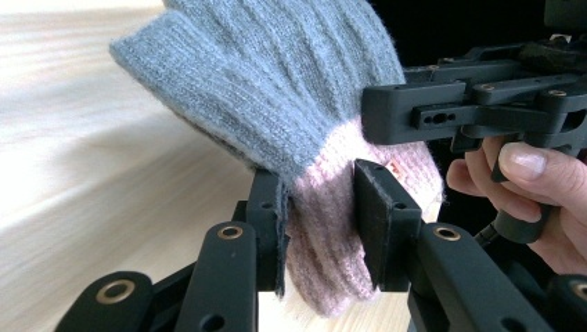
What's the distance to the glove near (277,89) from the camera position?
approx. 11.6 centimeters
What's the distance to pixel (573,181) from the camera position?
approx. 12.9 centimeters
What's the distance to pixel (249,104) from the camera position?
approx. 10.9 centimeters
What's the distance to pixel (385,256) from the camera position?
approx. 7.4 centimeters
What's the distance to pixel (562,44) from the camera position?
approx. 15.3 centimeters
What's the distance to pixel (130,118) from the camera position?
approx. 16.9 centimeters
